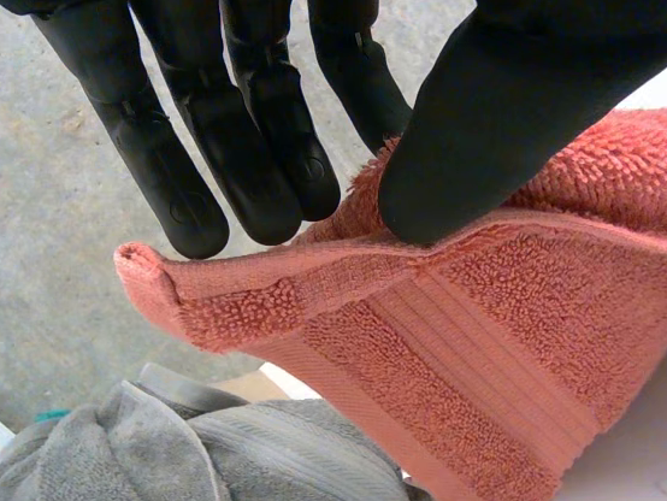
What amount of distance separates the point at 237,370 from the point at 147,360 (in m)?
0.125

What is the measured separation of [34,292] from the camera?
0.593m

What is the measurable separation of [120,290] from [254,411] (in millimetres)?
380

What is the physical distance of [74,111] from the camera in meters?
0.592

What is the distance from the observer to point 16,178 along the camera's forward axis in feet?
1.896

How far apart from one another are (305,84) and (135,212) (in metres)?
0.297

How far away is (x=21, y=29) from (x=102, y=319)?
0.376 metres

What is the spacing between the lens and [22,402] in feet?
1.964

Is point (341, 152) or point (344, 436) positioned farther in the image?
point (341, 152)

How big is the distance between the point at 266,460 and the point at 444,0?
2.334 feet

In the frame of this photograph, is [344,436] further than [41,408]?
No

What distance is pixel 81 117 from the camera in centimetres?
59.5

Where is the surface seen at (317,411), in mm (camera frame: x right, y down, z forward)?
(-11, 106, 312)

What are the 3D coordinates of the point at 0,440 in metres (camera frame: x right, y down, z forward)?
(-0.403, 0.230, 0.560)

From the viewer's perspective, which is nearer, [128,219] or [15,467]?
[15,467]

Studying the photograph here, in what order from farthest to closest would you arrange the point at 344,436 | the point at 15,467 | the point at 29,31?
the point at 29,31 → the point at 15,467 → the point at 344,436

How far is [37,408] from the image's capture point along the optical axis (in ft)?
1.984

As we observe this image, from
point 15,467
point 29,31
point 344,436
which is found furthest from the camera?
point 29,31

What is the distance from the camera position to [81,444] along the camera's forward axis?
1.076ft

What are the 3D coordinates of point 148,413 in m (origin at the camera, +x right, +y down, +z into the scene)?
(-0.137, 0.121, 0.346)

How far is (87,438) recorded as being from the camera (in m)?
0.334

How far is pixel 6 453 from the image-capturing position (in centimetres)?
41.5

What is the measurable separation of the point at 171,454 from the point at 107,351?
14.42 inches
